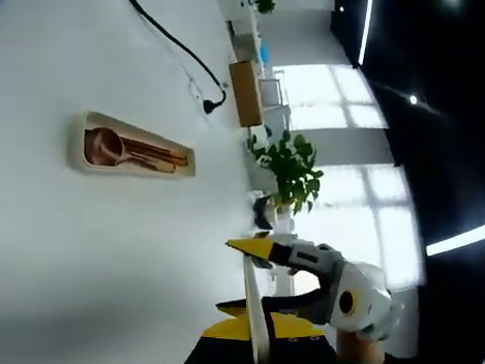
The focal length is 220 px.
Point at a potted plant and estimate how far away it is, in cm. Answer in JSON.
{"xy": [290, 158], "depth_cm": 104.3}
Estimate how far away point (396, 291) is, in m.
2.46
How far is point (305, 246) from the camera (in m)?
0.24
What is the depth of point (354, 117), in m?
3.13
